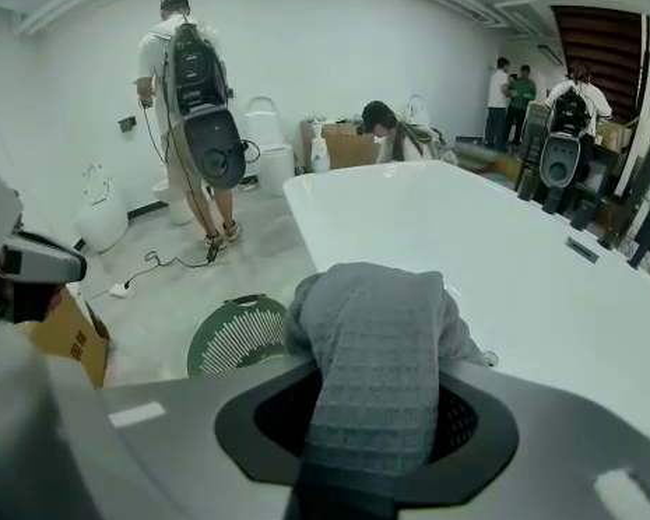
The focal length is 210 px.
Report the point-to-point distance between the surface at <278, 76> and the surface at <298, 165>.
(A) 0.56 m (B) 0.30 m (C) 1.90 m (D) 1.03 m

D

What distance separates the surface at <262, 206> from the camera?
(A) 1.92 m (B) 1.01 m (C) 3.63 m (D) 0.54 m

A

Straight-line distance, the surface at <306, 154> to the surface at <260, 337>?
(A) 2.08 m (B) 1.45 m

A

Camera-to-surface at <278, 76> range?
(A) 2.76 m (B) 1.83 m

B

